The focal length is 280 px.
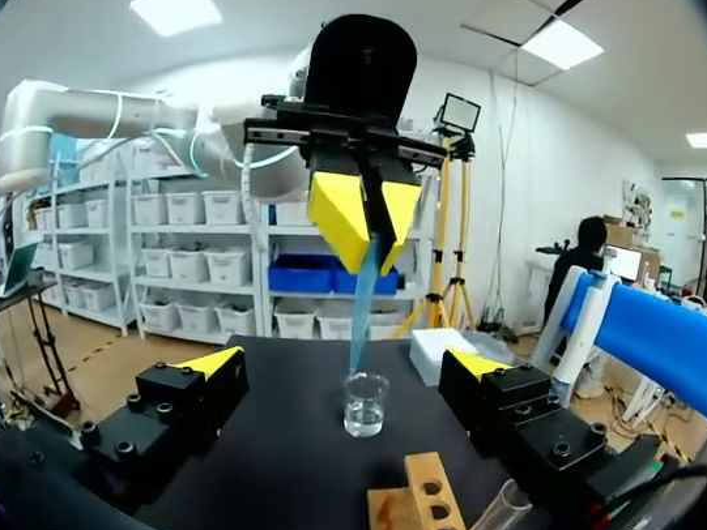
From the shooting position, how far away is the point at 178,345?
6.091ft

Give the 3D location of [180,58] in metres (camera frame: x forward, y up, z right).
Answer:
(1.745, 2.049, -1.705)

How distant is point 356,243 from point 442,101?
2.62 m

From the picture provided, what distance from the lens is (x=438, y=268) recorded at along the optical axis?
1.71m

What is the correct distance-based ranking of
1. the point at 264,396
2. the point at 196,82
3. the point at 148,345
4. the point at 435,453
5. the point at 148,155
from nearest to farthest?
1. the point at 435,453
2. the point at 264,396
3. the point at 148,155
4. the point at 148,345
5. the point at 196,82

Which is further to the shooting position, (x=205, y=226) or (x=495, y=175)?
(x=495, y=175)

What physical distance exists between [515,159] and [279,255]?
95.29 inches

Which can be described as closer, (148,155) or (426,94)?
(148,155)

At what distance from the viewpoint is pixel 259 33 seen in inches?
64.20

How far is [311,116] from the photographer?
0.15m

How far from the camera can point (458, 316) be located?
236.7cm

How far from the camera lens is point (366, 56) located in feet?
0.47

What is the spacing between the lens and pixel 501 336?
2280 mm

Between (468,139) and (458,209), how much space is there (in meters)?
0.71

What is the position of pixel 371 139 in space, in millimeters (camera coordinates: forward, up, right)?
(163, 80, 12)

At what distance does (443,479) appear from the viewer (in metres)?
0.19

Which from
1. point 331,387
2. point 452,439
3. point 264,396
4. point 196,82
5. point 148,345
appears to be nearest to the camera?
point 452,439

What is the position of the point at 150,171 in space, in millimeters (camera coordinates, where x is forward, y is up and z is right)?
(1602, 703, -1546)

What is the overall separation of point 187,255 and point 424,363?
5.881 ft

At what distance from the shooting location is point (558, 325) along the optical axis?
0.26m

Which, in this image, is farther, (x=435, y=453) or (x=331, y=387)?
(x=331, y=387)

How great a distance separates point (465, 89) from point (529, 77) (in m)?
0.85

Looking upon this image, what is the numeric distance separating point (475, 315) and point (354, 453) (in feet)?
8.07
